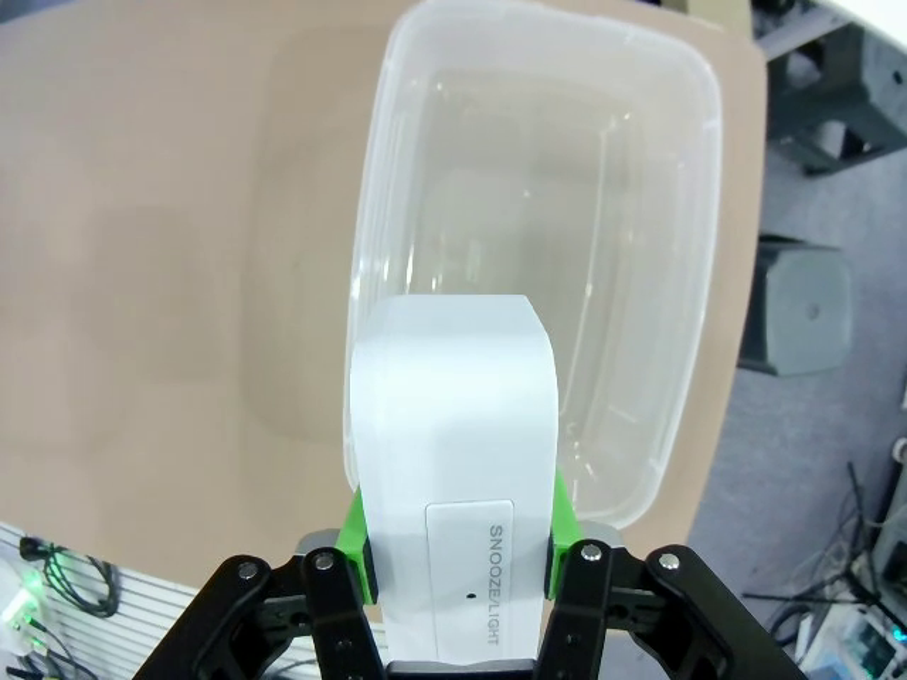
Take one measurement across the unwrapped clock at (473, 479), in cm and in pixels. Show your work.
Physical size ~ 4.3 cm
Opposite edges: (356, 479), (553, 479)
Size in pixels = 553 - 356 = 197 px
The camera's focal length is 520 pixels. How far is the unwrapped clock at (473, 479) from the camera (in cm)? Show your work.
Distance = focal length * physical size / size in pixels = 520 * 4.3 / 197 = 11.4 cm
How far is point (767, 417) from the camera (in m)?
1.394
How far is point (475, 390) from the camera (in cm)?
10.3
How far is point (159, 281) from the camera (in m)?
0.388
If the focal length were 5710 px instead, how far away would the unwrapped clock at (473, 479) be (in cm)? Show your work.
Distance = focal length * physical size / size in pixels = 5710 * 4.3 / 197 = 124.6 cm
